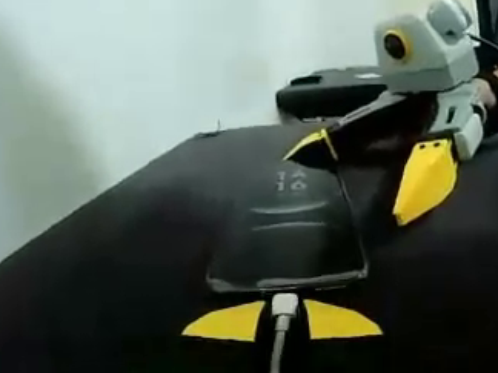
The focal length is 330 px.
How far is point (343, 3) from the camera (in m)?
1.859
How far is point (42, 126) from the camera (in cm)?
22.5
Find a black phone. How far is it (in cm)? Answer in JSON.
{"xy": [291, 235], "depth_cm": 17.3}
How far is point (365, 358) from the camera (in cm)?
7.2
